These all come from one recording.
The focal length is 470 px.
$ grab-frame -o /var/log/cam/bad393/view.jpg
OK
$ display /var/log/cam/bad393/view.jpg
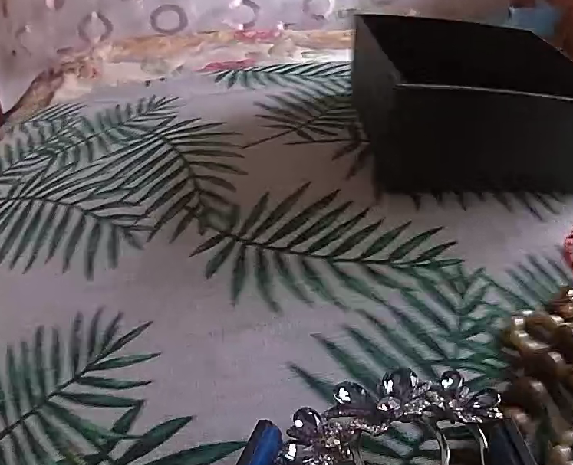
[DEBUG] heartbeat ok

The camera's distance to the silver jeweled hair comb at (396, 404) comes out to 13 cm.
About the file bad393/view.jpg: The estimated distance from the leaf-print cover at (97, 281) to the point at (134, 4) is 201 cm.
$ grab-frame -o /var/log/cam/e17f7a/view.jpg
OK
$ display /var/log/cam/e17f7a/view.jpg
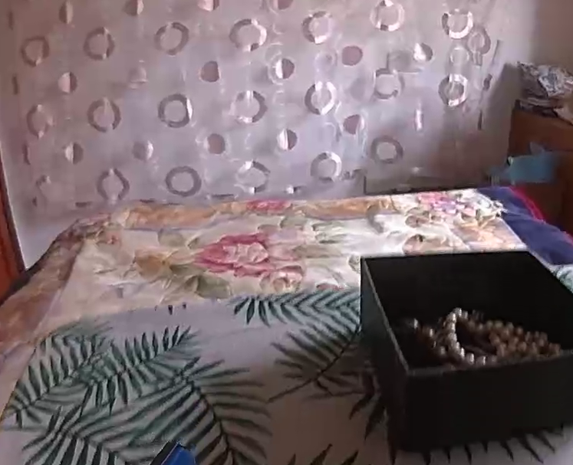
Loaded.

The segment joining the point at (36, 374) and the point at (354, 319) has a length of 25 cm.
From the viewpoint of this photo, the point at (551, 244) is 112 cm away.
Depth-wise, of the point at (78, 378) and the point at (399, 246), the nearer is the point at (78, 378).
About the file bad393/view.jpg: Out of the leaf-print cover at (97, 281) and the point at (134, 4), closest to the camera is the leaf-print cover at (97, 281).
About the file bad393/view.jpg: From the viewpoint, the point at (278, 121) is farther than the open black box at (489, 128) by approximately 9 cm.
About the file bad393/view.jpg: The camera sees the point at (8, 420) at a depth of 14 cm.
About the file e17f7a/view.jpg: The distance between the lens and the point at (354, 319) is 35 cm.
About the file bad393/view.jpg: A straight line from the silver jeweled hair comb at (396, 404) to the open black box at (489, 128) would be 13 cm long.
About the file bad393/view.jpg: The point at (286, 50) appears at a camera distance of 124 cm.
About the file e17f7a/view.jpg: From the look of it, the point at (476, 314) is 30 cm from the camera.
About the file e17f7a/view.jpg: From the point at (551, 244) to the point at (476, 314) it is 100 cm.
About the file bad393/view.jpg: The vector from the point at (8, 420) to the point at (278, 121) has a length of 22 cm.
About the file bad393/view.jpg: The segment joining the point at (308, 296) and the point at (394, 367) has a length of 4 cm.
